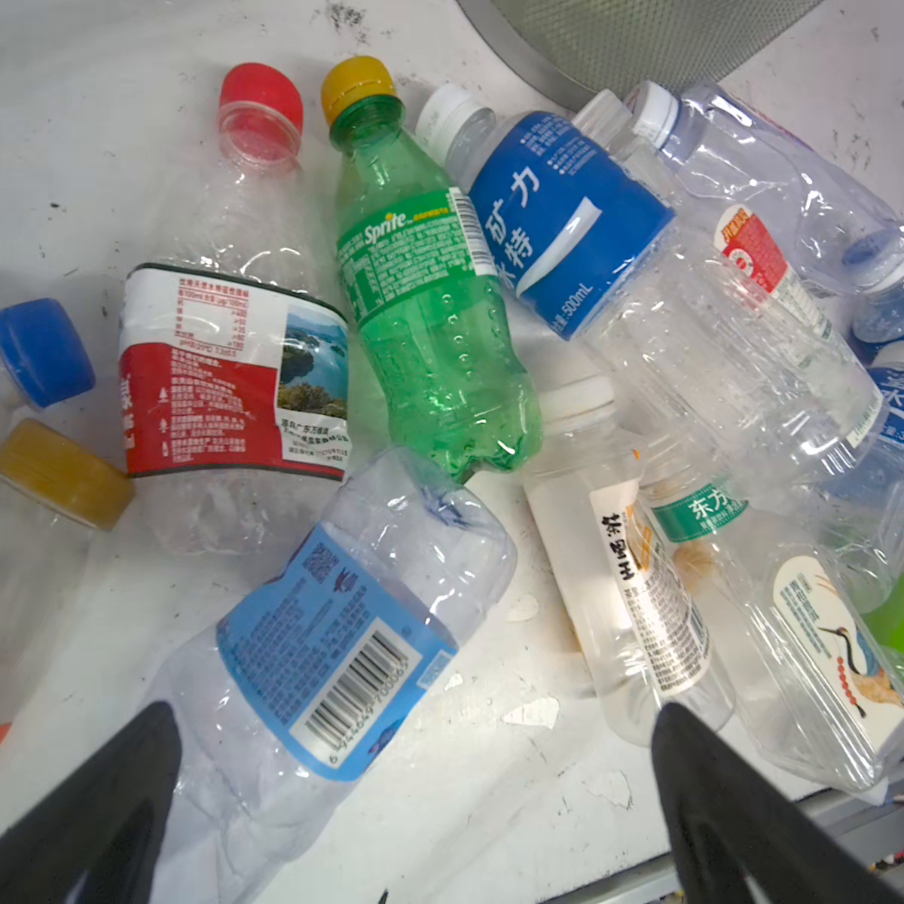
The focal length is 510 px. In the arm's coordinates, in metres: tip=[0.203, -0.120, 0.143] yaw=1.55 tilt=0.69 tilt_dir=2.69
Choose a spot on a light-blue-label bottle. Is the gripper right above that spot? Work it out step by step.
Light-blue-label bottle: at (337, 650)
Where the gripper would land: (355, 665)
Error right in the image ≈ -0.005 m
Error up in the image ≈ 0.004 m
Image right, in the arm's axes = (cos(yaw), sin(yaw)) = (cos(1.55), sin(1.55)) = (0.021, 1.000)
Image up, in the arm's axes = (-sin(yaw), cos(yaw)) = (-1.000, 0.021)
Move = error right × image right + error up × image up = -0.005 × (0.021, 1.000) + 0.004 × (-1.000, 0.021) = (-0.004, -0.005) m
Target = tip + move = (0.203, -0.120) + (-0.004, -0.005) = (0.199, -0.125) m
Distance to move = √((-0.004)² + (-0.005)²) = 0.006 m
Lined up (within 0.02 m)? 0.006 < 0.02, so yes
